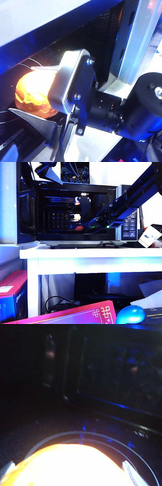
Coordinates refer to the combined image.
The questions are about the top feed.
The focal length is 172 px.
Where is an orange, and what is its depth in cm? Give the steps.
Location: (30, 93)
Edge pixels: (34, 69), (37, 115)
Size in pixels = √((37 − 34)² + (115 − 69)²) = 46 px
Real size ≈ 7.0 cm
Depth = focal length × real size / size in pixels = 172 × 7.0 / 46 = 26.2 cm
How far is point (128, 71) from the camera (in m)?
0.364
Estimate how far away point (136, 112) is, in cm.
20.0
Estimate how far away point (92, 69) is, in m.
0.206
